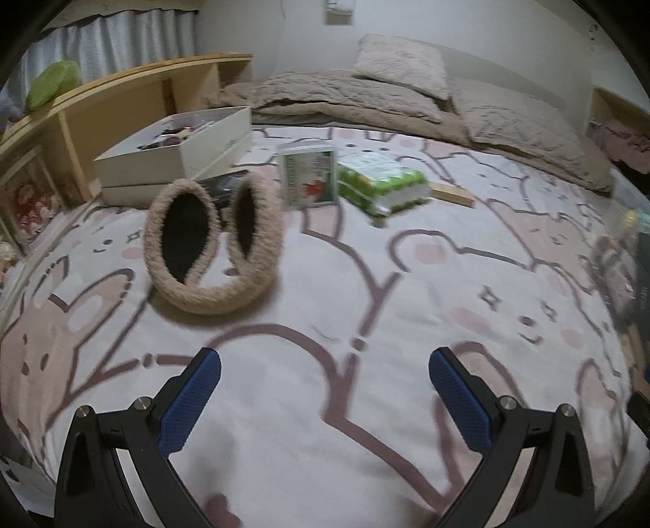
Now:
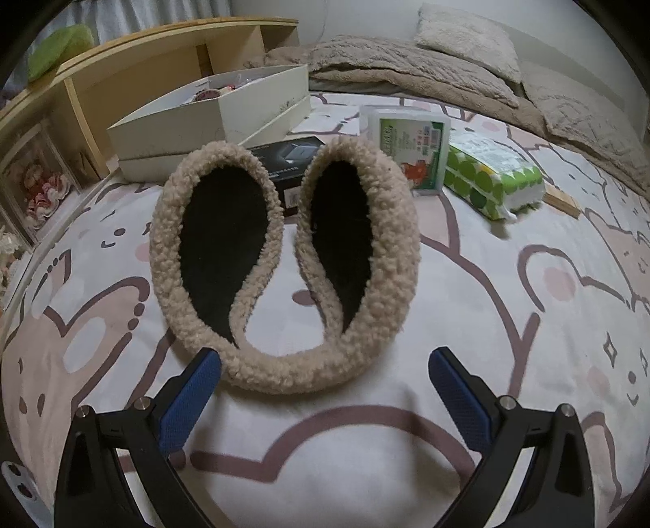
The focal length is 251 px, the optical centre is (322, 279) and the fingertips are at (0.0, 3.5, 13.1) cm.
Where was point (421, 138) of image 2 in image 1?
[315, 165]
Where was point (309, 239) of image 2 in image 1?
[235, 237]
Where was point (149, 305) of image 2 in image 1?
[134, 282]
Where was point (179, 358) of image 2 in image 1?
[154, 308]
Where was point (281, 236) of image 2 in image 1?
[218, 238]
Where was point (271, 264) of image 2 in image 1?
[212, 254]
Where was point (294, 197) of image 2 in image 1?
[228, 212]
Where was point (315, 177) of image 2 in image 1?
[239, 198]
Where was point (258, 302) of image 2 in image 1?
[203, 276]
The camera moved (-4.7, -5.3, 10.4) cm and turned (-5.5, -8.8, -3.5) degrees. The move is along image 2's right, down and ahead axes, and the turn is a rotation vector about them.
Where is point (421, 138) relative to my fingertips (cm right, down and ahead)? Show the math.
In image 1: (315, 165)
Lens distortion: too large to triangulate
Depth ≈ 20.6 cm
Right of the camera ≈ 9.8 cm
Down from the camera ≈ -14.0 cm
Offset = (right, down, depth) - fingertips = (9.8, -14.0, 20.6) - (0.0, 3.5, 13.1) = (9.8, -17.5, 7.5) cm
Between the fingers? no
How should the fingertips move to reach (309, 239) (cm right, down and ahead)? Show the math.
In image 1: (235, 237)
Lens distortion: too large to triangulate
Depth ≈ 18.8 cm
Right of the camera = (x - centre x) · depth / focal length = (309 - 322) · 18.8 / 251 = -1.0 cm
Down from the camera = (y - centre y) · depth / focal length = (239 - 279) · 18.8 / 251 = -3.0 cm
Offset = (right, down, depth) - fingertips = (-1.0, -3.0, 18.8) - (0.0, 3.5, 13.1) = (-1.0, -6.5, 5.7) cm
Between the fingers? no
